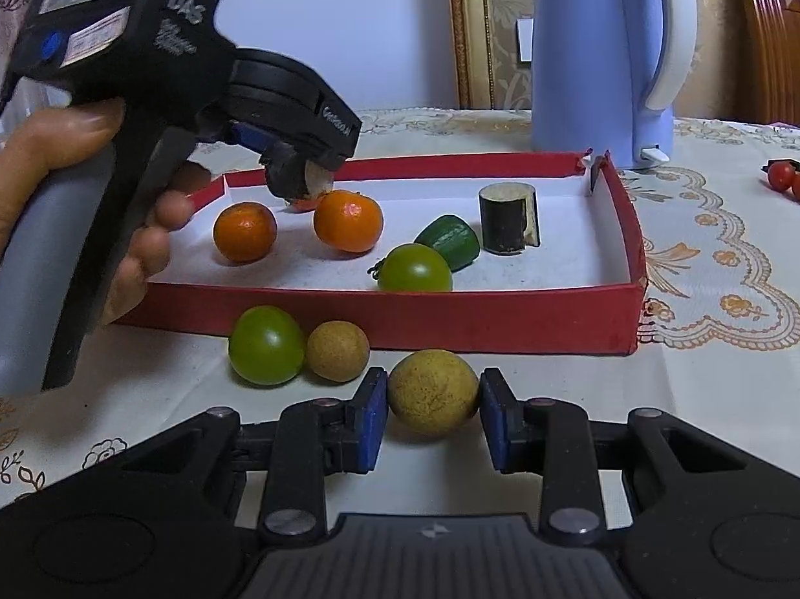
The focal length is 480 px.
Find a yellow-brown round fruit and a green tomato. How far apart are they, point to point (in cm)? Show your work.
Yellow-brown round fruit: pixel (335, 347), depth ≈ 18.9 cm
Green tomato: pixel (268, 342), depth ≈ 18.9 cm
Difference across the image ≈ 2.9 cm
Depth difference = 18.9 - 18.9 = 0.0 cm
Total distance = sqrt(difference across the image^2 + depth difference^2) = sqrt(2.9^2 + 0.0^2) = 2.9 cm
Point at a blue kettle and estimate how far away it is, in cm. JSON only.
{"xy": [616, 0], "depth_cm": 35.3}
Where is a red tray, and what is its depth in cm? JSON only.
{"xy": [573, 292], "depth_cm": 18.2}
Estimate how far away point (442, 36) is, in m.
0.970
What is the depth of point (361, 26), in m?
0.973
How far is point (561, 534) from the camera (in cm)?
5.4
